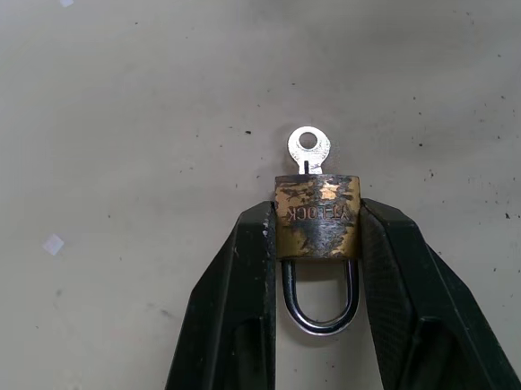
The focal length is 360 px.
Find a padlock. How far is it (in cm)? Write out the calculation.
Pixel: (316, 204)
Endpoints: (317, 129), (317, 334)
Apparent size = 334 - 129 = 205 px
True size ≈ 5.4 cm
Depth = focal length × true size / apparent size = 360 × 5.4 / 205 = 9.5 cm
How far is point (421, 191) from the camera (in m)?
0.106
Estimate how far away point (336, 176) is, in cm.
9.4
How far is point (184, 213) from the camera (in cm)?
10.4
